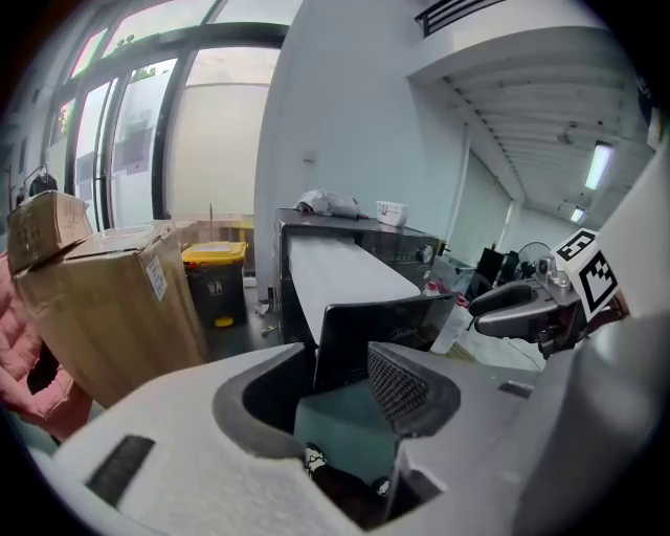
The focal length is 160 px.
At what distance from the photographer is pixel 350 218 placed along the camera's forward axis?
0.663 meters

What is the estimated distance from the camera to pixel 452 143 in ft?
4.524

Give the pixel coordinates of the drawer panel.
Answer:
[379,326]

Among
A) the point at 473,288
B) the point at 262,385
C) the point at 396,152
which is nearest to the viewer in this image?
the point at 262,385

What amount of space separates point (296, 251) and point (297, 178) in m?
1.002

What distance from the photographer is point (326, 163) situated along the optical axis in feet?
3.570

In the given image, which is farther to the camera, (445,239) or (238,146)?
(445,239)

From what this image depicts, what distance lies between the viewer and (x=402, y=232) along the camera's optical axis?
1.602 feet

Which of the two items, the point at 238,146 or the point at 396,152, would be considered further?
the point at 396,152

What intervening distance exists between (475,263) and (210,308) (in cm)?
445.2

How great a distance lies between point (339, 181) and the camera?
1173 millimetres

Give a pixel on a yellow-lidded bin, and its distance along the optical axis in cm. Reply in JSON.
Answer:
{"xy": [214, 277], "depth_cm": 79.5}

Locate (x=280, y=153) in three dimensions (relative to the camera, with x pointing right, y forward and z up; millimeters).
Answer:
(-382, 955, 805)

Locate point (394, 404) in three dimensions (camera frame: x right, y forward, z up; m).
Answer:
(0.035, 0.070, -0.080)

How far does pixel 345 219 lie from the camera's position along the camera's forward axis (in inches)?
23.91

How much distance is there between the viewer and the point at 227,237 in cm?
148.1

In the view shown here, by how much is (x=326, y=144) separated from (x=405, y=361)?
1366 mm

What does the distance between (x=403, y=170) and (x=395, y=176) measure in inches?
5.05

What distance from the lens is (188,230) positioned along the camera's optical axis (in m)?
0.871
